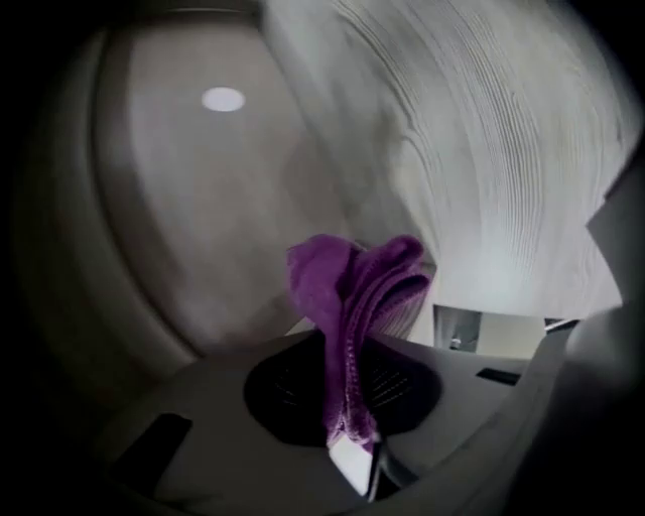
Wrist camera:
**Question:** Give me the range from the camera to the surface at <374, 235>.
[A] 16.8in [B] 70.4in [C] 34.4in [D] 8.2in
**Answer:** D

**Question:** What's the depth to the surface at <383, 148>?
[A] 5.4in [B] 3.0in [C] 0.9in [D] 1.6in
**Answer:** A

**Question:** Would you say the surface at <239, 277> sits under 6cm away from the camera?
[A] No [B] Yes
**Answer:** A

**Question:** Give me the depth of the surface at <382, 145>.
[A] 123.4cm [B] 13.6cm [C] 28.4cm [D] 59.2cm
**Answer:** B

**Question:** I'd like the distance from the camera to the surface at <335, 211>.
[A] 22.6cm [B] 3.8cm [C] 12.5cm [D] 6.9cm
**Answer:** A

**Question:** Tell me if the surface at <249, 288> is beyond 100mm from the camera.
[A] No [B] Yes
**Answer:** B

